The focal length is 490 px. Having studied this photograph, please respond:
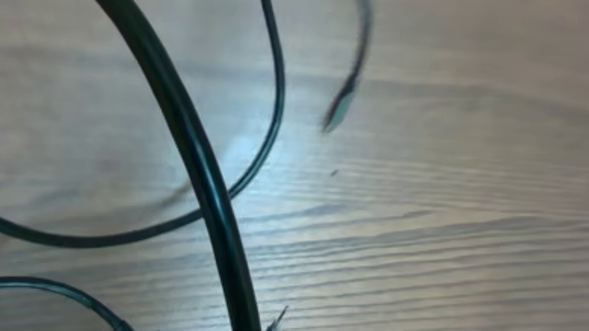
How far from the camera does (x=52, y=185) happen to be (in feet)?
0.996

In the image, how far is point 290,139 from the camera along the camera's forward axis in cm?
34.7

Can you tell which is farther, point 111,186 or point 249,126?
point 249,126

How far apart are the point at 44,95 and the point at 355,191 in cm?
22.0

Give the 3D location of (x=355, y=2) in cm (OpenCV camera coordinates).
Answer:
(4.3, -11.7, 36.2)

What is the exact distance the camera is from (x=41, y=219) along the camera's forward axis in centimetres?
30.1

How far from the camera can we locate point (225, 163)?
334 millimetres

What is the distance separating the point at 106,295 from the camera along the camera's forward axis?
0.311 m

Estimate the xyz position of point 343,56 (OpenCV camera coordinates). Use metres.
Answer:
(0.034, -0.077, 0.359)

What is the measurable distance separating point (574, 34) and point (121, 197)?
37.3 centimetres

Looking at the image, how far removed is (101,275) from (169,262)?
0.147ft

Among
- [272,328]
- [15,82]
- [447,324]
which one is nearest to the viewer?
[15,82]

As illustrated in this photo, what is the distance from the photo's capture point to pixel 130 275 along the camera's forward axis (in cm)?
31.5

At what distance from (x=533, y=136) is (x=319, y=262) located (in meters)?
0.200

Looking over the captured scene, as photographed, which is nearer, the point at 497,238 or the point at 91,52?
the point at 91,52

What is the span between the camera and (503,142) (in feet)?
1.289

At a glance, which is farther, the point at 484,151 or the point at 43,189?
the point at 484,151

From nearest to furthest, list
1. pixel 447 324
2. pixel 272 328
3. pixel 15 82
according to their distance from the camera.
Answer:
pixel 15 82 → pixel 272 328 → pixel 447 324

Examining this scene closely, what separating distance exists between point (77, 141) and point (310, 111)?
158 millimetres

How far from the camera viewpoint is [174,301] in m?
0.322

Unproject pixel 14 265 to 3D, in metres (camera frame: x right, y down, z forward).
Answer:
(-0.178, 0.063, 0.296)

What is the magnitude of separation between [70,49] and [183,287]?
0.567 ft

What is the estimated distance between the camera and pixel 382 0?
1.208 ft
